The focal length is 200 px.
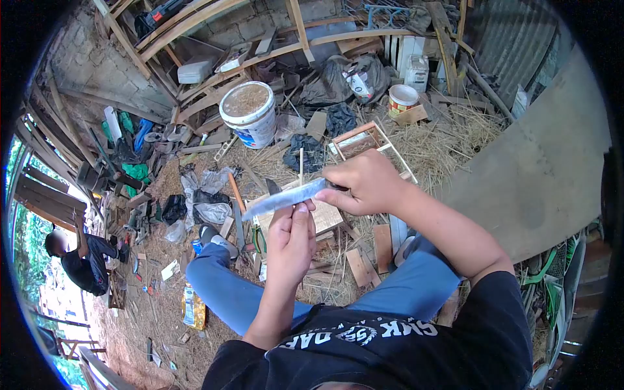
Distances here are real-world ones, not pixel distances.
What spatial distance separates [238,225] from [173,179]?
2.128 feet

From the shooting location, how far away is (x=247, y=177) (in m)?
1.146

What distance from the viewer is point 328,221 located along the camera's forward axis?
0.705m

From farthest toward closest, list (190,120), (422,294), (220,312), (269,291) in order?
(190,120) > (220,312) > (422,294) > (269,291)

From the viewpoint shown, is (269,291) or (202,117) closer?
(269,291)

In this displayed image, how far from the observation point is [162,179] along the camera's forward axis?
3.800 feet

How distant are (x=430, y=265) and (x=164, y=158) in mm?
1828

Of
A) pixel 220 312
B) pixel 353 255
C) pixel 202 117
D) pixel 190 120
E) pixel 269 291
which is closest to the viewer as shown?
pixel 269 291

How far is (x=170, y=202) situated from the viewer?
105.6 centimetres

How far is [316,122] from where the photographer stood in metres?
1.153

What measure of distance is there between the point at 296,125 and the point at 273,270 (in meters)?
1.051

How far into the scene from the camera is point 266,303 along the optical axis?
0.862ft

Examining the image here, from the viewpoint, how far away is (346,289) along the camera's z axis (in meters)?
0.844

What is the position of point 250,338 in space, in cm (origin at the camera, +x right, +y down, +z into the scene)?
(-12.3, 27.6, 30.7)

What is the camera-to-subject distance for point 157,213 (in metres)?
1.044

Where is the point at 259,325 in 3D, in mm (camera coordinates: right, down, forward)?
(-93, 222, 286)

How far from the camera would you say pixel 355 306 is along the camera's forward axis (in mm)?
506

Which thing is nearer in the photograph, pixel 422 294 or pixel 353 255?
pixel 422 294

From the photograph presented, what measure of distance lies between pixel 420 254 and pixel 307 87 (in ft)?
4.096

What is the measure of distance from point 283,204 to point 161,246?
1382mm

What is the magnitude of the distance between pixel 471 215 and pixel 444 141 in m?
0.460

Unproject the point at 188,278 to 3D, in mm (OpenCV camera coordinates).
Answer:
(-378, 244, 484)

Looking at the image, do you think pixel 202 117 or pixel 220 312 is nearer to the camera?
pixel 220 312
